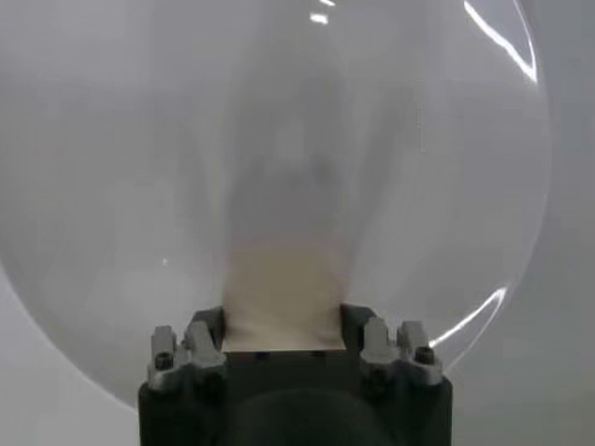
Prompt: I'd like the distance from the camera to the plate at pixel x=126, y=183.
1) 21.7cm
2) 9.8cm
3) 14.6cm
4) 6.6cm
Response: 1

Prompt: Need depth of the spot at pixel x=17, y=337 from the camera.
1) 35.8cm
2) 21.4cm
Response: 2

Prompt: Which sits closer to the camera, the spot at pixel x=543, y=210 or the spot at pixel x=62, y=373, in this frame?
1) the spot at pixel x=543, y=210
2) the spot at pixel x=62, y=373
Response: 2

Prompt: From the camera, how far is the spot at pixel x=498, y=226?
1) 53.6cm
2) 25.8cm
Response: 2

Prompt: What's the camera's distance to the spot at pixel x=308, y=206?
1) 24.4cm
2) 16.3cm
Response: 1

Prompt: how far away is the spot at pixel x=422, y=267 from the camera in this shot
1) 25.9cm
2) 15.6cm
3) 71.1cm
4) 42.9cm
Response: 1

